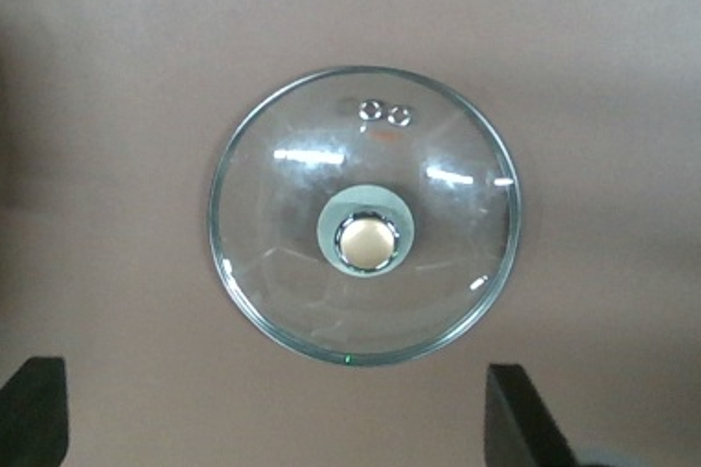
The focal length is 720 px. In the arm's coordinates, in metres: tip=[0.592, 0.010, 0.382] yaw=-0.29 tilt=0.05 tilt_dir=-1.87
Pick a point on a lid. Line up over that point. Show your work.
Lid: pixel (367, 193)
Where the gripper would land: (309, 145)
Error right in the picture ≈ 0.042 m
Error up in the picture ≈ -0.033 m
Picture right, in the arm's axes = (cos(yaw), sin(yaw)) = (cos(-0.29), sin(-0.29)) = (0.958, -0.286)
Picture up, in the arm's axes = (-sin(yaw), cos(yaw)) = (0.286, 0.958)
Move = error right × picture right + error up × picture up = 0.042 × (0.958, -0.286) + (-0.033) × (0.286, 0.958) = (0.031, -0.044) m
Goal = tip + move = (0.592, 0.010) + (0.031, -0.044) = (0.623, -0.034) m
Distance to move = √(0.031² + (-0.044)²) = 0.054 m
Lined up already (within 0.02 m)? 0.054 ≥ 0.02, so no
